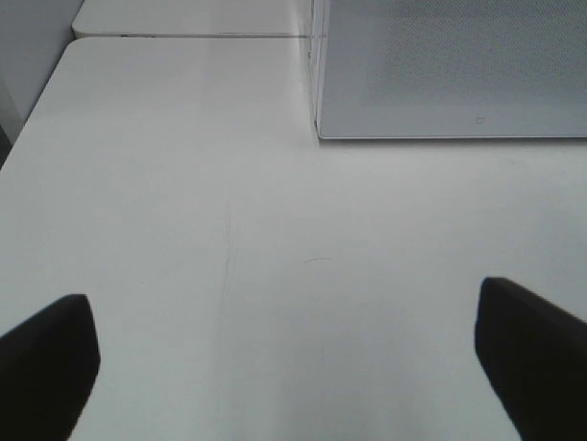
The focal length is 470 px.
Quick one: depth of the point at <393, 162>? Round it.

21in, roughly.

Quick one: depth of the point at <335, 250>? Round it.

18in, roughly.

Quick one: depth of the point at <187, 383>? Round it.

14in, roughly.

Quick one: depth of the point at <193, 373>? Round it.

15in, roughly.

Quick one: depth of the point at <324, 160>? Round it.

21in, roughly.

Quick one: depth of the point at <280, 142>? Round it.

22in, roughly.

